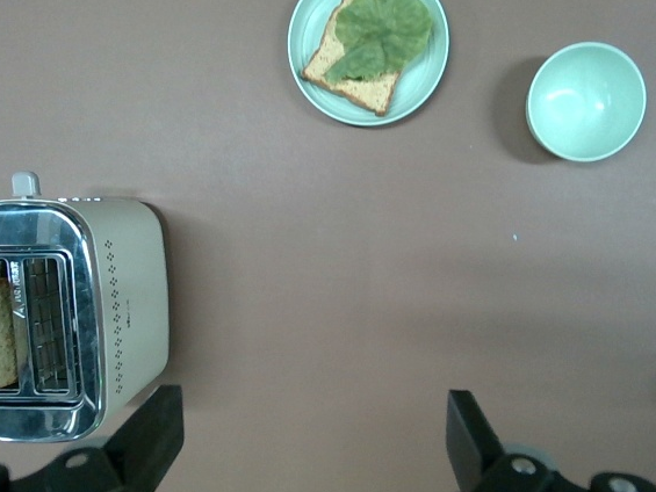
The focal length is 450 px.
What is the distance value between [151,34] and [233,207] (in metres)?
0.252

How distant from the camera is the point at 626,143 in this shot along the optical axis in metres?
0.524

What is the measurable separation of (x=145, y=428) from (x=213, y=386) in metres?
0.548

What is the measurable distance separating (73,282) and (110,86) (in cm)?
29.1

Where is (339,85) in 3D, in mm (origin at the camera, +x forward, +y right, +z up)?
(569, 15, 204)

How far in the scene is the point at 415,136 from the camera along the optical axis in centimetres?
58.6

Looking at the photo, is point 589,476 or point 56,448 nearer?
point 589,476

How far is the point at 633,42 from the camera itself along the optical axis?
1.817 ft

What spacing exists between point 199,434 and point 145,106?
0.464 m

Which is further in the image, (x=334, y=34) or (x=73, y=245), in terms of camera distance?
(x=334, y=34)

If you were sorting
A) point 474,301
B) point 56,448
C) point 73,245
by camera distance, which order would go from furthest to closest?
point 56,448
point 474,301
point 73,245

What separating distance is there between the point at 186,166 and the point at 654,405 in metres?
0.715

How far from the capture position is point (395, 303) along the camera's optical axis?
609 millimetres

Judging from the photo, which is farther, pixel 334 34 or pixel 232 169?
pixel 232 169

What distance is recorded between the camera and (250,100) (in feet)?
1.962

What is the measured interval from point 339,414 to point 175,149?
1.409ft

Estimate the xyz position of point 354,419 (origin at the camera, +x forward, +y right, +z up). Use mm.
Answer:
(630, 38, -243)

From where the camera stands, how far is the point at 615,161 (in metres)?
0.569

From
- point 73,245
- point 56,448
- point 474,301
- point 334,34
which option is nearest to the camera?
point 73,245

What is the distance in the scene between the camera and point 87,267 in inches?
18.33

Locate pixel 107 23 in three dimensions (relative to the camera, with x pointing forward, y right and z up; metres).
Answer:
(0.602, -0.293, 0.296)

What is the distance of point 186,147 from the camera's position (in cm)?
61.0

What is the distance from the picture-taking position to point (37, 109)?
2.035ft
